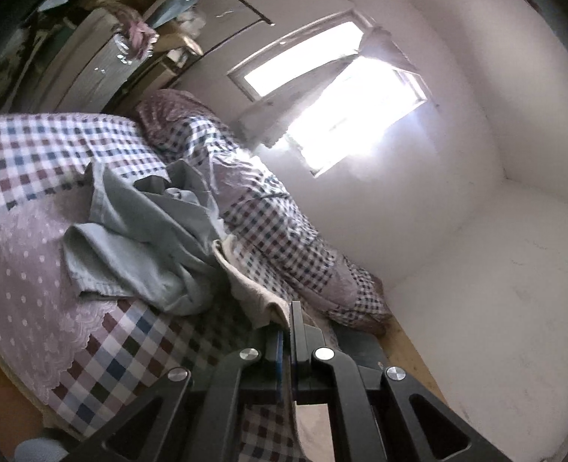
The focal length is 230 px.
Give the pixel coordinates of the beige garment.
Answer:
(251, 285)

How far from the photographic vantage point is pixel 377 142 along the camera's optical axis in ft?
4.77

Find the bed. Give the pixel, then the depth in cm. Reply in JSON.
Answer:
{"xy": [112, 349], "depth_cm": 22.2}

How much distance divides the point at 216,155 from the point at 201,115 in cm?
22.0

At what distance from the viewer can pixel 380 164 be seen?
1.50 metres

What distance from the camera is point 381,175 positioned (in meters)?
1.53

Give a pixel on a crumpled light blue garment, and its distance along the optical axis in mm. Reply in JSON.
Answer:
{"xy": [146, 244], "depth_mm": 432}

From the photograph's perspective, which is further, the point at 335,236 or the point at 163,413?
the point at 335,236

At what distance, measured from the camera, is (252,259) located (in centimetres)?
94.7

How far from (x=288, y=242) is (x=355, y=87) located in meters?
1.28

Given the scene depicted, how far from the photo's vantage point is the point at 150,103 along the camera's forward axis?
764 millimetres

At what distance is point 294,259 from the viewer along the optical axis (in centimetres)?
110.3

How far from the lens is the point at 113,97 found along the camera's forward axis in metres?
0.88

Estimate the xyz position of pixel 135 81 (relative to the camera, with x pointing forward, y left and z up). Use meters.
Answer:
(0.910, 0.845, 0.887)

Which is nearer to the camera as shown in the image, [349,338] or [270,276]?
[270,276]

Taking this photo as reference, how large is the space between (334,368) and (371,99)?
1857 mm

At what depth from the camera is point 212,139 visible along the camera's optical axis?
978 millimetres

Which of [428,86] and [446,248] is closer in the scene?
[428,86]

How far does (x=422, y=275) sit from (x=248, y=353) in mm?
2002

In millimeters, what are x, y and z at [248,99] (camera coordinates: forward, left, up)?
(1330, 233, 866)
